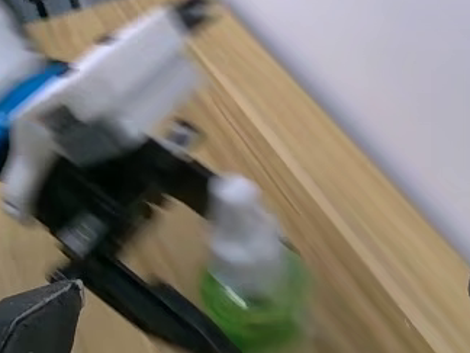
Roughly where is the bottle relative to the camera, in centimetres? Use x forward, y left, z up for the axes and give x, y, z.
[24.5, -1.0, -1.8]
